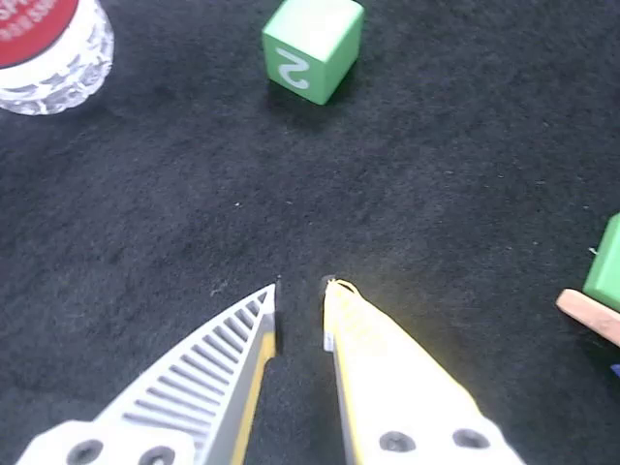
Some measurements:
the spot at pixel <587, 424>/the spot at pixel <90, 437> closer to camera = the spot at pixel <90, 437>
nearest to cam (the spot at pixel <570, 442>|the spot at pixel <228, 89>) = the spot at pixel <570, 442>
point-to-point distance the spot at pixel <228, 89>–the spot at pixel <495, 249> = 4.9 in
farther one between the spot at pixel <69, 66> and the spot at pixel <158, 26> = the spot at pixel <158, 26>
the spot at pixel <495, 249> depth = 6.5 in
the spot at pixel <69, 66> to the spot at pixel <90, 437> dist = 5.6 in
measured distance the spot at pixel <158, 26> to the spot at pixel <570, 442> = 8.8 in
